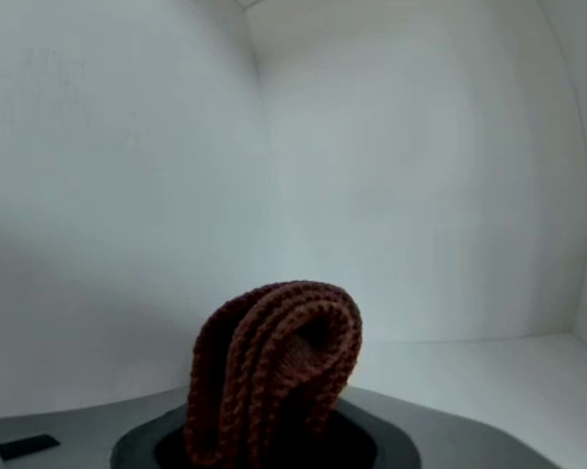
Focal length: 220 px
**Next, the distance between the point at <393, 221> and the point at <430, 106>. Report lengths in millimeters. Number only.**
106

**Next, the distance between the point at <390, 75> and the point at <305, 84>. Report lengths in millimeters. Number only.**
79

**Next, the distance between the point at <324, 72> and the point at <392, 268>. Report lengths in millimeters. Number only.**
194

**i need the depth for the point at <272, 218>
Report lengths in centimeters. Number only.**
21.2

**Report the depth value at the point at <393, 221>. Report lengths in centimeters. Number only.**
19.5

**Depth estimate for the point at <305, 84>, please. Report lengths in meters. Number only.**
0.202

